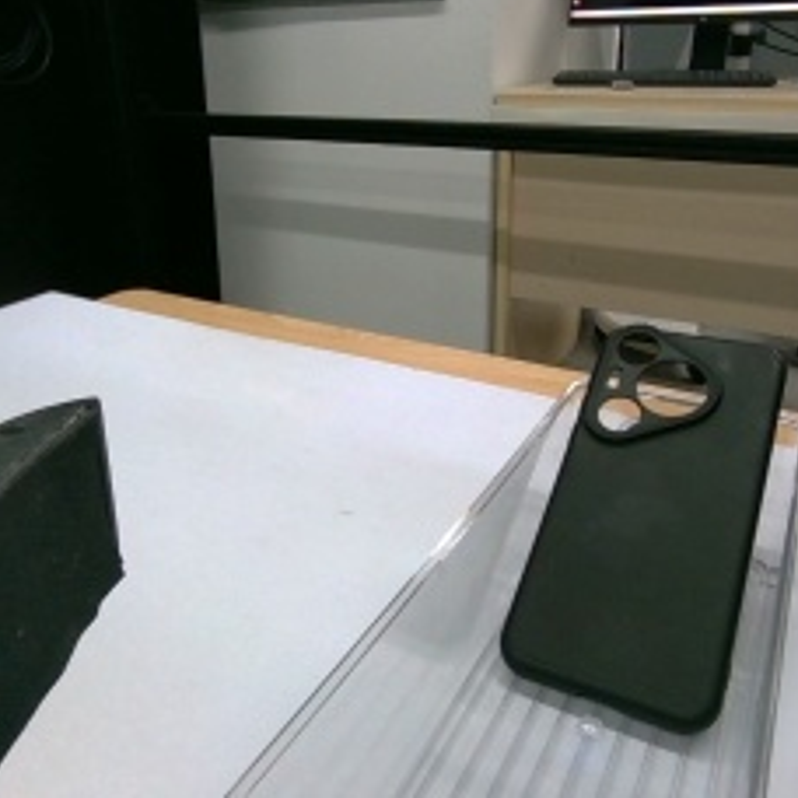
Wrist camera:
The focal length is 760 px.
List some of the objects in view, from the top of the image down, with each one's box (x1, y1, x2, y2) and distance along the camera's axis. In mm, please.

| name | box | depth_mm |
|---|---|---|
| black keyboard | [553, 70, 777, 88] | 1618 |
| black phone case | [500, 326, 788, 732] | 275 |

